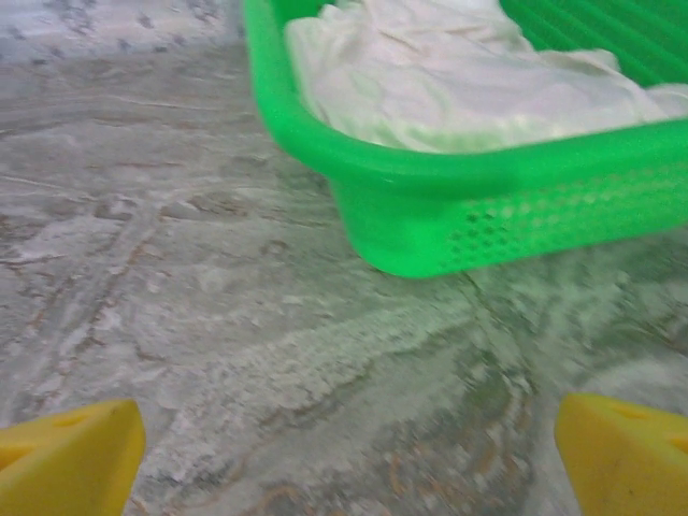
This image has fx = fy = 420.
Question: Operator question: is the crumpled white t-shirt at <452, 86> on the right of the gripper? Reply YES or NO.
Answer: YES

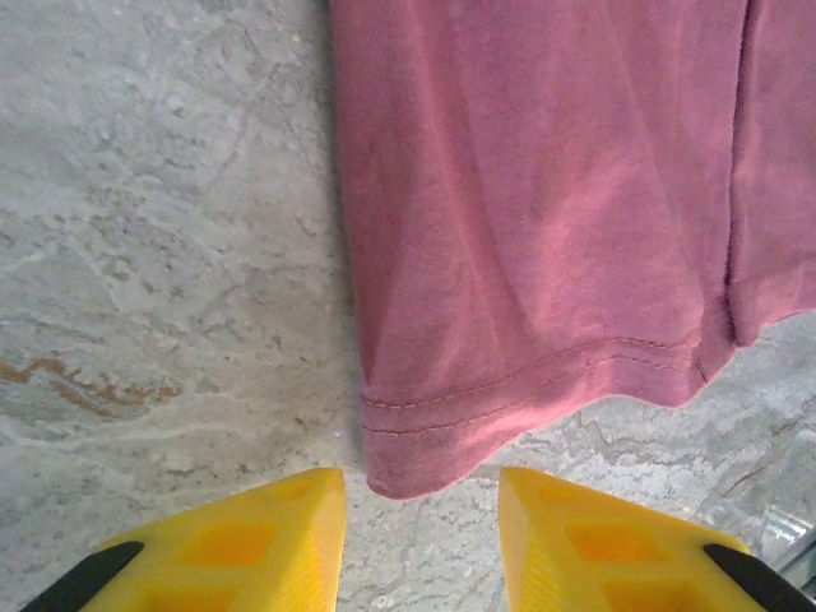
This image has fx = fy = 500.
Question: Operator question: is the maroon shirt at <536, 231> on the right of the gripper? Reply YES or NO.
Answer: YES

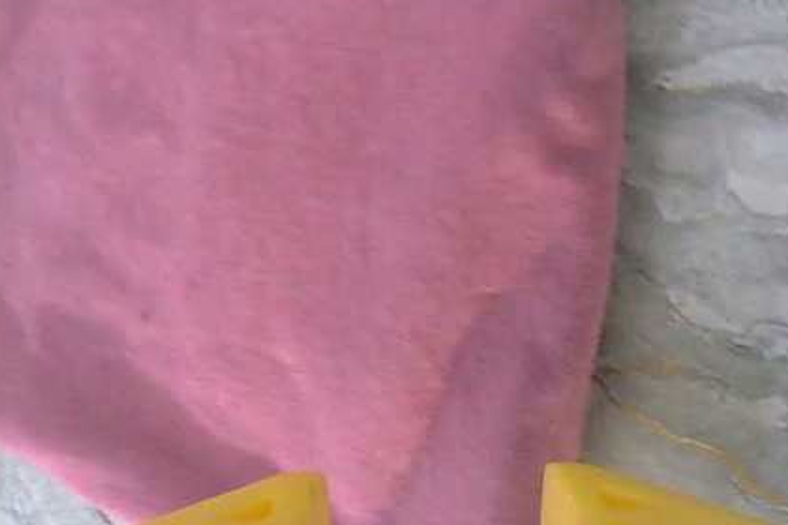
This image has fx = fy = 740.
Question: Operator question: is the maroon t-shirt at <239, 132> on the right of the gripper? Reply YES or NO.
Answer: NO

